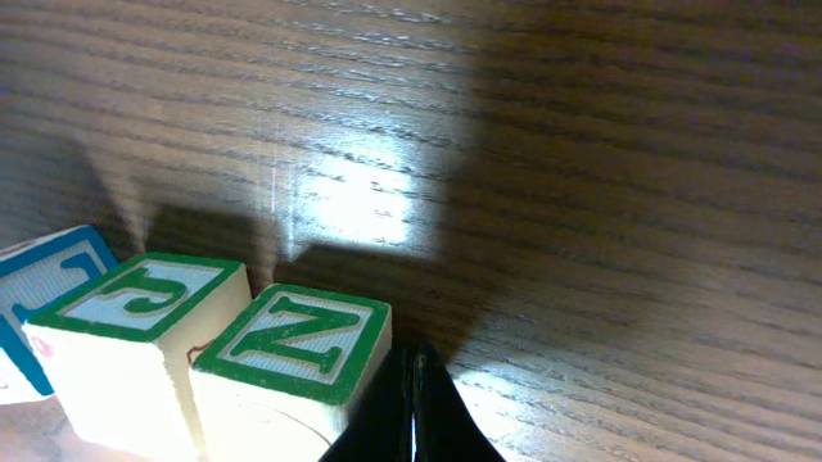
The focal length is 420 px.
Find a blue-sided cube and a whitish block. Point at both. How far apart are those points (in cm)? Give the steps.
Blue-sided cube: pixel (55, 262), depth ≈ 9.0 cm
Whitish block: pixel (284, 371), depth ≈ 7.1 cm
Offset in the image plane ≈ 5.8 cm
Depth offset = 9.0 - 7.1 = 1.9 cm
Total distance = sqrt(offset in the image plane^2 + depth offset^2) = sqrt(5.8^2 + 1.9^2) = 6.1 cm
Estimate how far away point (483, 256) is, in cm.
8.0
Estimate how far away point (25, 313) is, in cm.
8.4
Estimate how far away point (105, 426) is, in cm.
8.3
